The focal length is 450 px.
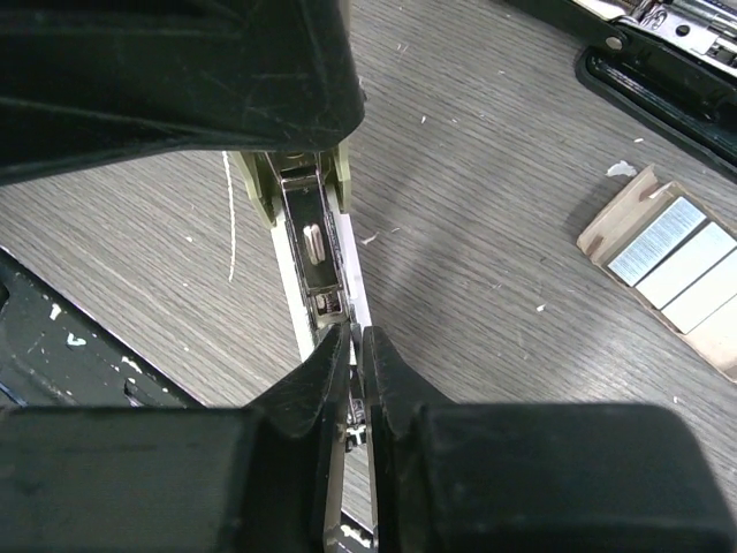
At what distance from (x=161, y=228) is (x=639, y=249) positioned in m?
0.218

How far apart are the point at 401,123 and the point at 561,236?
0.275 ft

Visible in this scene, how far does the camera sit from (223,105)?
0.061m

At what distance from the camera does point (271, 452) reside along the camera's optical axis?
0.036 m

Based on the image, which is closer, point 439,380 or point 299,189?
point 299,189

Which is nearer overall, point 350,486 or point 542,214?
point 542,214

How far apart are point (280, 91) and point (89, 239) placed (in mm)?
229

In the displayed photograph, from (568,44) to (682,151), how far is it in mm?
62

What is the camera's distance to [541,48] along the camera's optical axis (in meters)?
0.185

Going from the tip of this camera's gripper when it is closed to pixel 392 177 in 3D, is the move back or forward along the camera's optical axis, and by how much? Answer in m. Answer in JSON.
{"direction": "forward", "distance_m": 0.052}

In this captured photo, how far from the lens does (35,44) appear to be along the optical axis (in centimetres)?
4.6

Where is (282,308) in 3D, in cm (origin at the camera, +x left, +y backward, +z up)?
(3.8, -21.6, -1.3)

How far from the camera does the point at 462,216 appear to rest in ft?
0.637

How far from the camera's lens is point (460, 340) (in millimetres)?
196

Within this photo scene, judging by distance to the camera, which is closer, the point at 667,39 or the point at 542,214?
the point at 667,39

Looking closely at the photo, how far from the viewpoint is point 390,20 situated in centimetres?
20.0

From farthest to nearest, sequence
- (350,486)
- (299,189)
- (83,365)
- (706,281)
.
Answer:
(83,365) → (350,486) → (706,281) → (299,189)

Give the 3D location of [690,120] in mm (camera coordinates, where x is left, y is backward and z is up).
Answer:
(-120, -163, 59)

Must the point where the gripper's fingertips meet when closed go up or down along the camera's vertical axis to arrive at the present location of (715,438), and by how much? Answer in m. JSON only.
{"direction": "down", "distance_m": 0.042}

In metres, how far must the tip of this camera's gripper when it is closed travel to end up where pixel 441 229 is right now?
0.072

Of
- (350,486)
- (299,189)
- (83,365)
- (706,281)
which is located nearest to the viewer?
(299,189)

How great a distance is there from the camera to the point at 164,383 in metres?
0.234

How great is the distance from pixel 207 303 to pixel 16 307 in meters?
0.125

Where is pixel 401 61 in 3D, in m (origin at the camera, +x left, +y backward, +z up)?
(-0.017, -0.199, 0.097)

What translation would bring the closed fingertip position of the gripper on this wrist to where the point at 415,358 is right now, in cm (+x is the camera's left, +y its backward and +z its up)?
(-2.6, -5.1, -1.6)

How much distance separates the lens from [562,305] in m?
0.185

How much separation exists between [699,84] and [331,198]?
0.131 m
